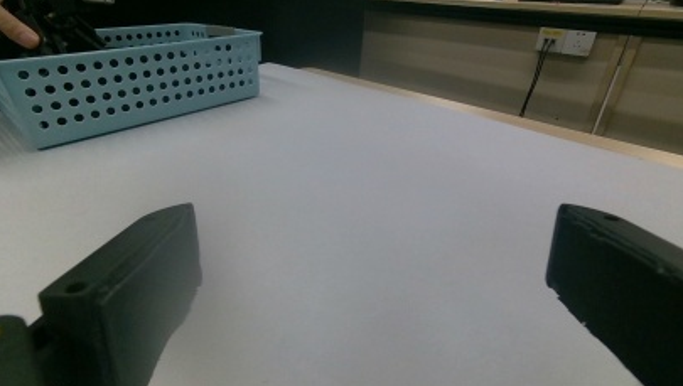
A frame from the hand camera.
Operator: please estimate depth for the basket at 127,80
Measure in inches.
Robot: It's 14.9 in away.
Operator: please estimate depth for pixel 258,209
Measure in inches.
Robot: It's 10.8 in away.
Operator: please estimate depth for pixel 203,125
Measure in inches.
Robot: It's 16.4 in away.
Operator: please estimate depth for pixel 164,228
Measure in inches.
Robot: It's 2.9 in away.
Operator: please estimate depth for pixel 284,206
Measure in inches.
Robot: It's 11.0 in away.
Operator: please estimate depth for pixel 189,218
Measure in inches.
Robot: It's 3.3 in away.
